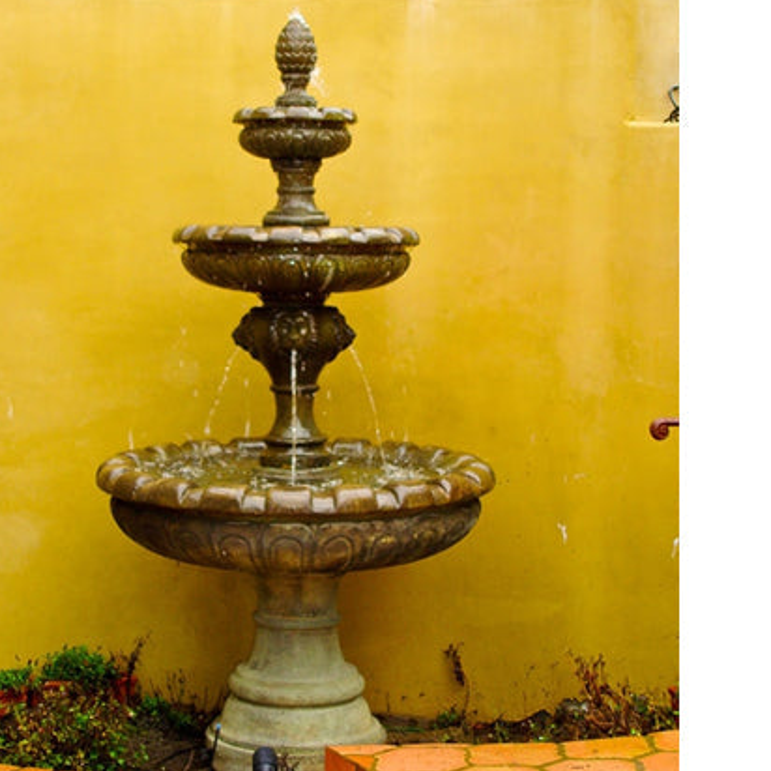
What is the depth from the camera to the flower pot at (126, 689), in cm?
648.2
